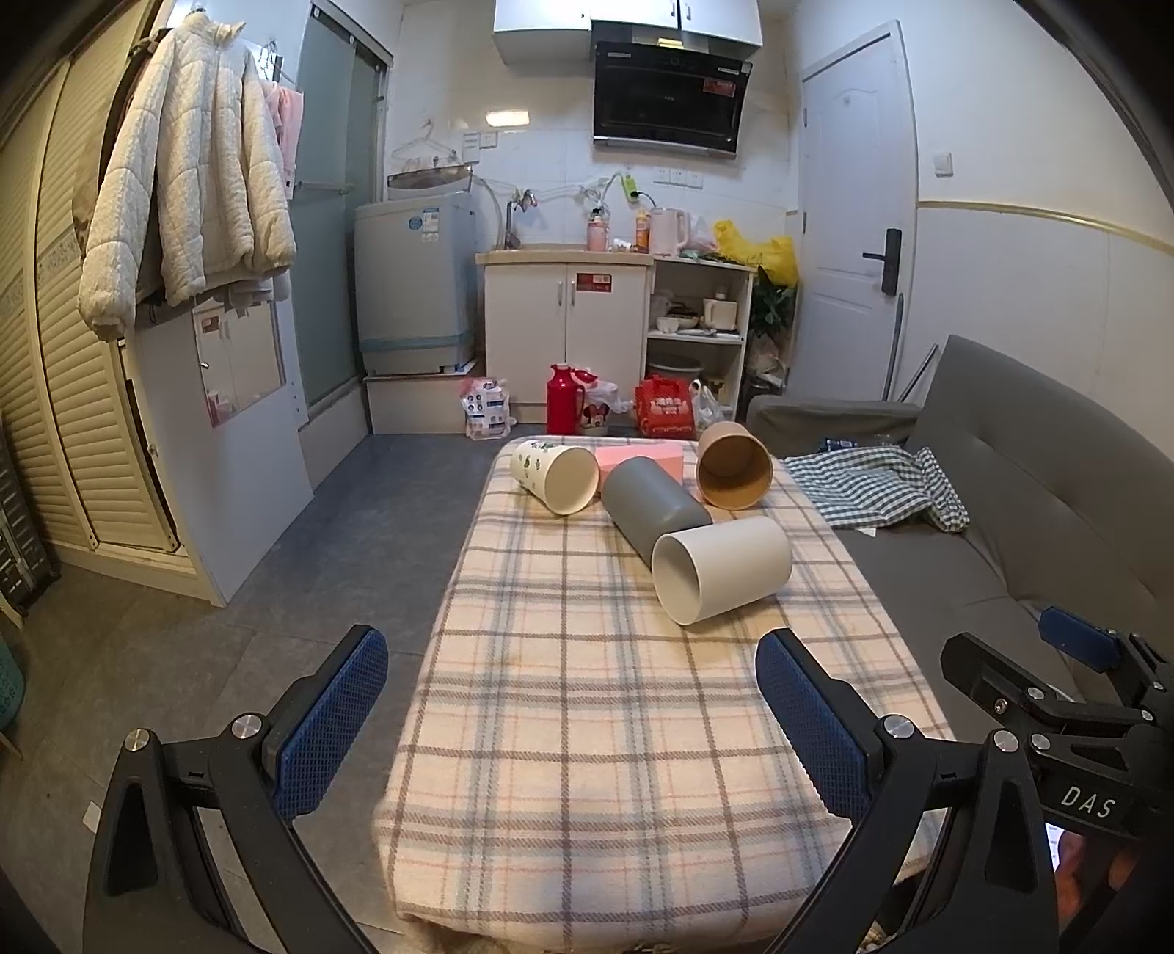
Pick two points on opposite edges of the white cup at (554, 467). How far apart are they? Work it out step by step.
Physical size: about 6.5 cm
Edge pixels: (548, 507), (559, 444)
Size in pixels = sqrt((559 - 548)^2 + (507 - 444)^2) = 64 px
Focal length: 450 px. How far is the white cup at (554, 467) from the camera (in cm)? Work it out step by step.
Distance from the camera = focal length * physical size / size in pixels = 450 * 6.5 / 64 = 45.7 cm
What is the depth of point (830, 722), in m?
0.07
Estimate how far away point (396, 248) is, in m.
1.55
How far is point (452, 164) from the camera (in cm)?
175.4
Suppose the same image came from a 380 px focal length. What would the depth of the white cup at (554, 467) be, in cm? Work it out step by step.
Distance from the camera = focal length * physical size / size in pixels = 380 * 6.5 / 64 = 38.6 cm
